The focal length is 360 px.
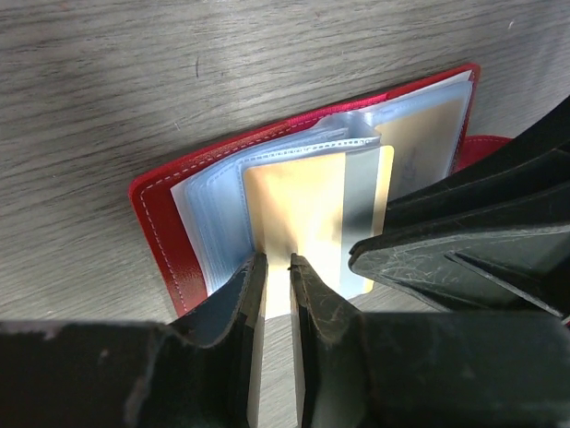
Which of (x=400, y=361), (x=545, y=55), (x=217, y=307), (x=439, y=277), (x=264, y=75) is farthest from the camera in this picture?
(x=545, y=55)

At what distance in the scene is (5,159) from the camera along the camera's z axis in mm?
91

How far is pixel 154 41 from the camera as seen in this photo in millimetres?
94

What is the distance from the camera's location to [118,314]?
0.137 m

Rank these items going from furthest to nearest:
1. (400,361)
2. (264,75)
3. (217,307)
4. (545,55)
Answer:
1. (545,55)
2. (264,75)
3. (217,307)
4. (400,361)

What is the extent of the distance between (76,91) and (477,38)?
6.21 inches

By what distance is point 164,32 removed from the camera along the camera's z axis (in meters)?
0.094

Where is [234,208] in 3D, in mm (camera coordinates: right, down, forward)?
(-18, -2, 130)

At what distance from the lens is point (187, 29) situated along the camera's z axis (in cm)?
9.6

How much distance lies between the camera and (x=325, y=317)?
0.258 ft

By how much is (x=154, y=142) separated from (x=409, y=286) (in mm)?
110

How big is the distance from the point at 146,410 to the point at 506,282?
0.142 m

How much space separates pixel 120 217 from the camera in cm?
11.6

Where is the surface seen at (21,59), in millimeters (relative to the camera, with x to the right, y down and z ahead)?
(-60, -35, 82)

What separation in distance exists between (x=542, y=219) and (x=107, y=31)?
0.461 ft

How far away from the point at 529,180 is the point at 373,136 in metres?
0.066

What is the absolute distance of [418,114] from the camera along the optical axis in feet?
0.505

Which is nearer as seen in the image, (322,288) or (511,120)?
(322,288)

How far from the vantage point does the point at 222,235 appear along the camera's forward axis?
0.437 ft

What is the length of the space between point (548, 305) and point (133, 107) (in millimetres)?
157

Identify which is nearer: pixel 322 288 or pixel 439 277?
pixel 322 288

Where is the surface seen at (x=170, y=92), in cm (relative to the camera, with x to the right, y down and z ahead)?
(-3.3, -3.4, 10.3)
